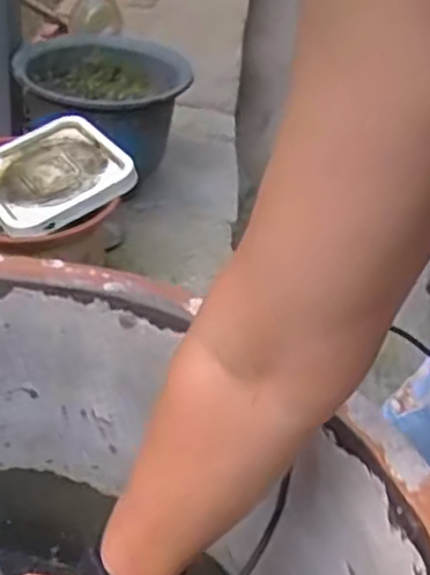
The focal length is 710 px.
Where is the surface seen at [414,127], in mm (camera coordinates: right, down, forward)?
(66, -53, 252)

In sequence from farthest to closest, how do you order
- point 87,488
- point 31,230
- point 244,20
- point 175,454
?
point 244,20
point 31,230
point 87,488
point 175,454

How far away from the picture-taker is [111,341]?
0.611 m

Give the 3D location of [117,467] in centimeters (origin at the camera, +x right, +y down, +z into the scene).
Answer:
(-9.7, 18.0, 69.2)

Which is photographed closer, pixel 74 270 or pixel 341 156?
pixel 341 156

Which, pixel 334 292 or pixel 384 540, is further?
pixel 384 540

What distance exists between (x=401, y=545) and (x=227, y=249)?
0.898m

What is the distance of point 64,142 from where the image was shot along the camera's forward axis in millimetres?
1085

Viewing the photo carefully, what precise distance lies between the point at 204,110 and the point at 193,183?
0.389 m

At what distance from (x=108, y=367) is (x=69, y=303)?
0.070 metres

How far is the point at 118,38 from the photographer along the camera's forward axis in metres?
1.471

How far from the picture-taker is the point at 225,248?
1319 mm

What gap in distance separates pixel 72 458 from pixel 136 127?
68.5 centimetres

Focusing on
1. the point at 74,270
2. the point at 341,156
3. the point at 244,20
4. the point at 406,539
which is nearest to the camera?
the point at 341,156

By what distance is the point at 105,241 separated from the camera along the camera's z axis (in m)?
1.230

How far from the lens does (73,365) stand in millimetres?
636

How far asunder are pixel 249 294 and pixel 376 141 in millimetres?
98

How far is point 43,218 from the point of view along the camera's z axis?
0.959 m

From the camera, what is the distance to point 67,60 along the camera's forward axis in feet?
4.530

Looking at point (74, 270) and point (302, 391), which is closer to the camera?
point (302, 391)

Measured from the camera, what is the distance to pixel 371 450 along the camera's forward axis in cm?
48.2

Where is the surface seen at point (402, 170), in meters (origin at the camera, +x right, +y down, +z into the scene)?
(0.064, -0.040, 0.261)

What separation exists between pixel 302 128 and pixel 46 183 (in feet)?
2.609
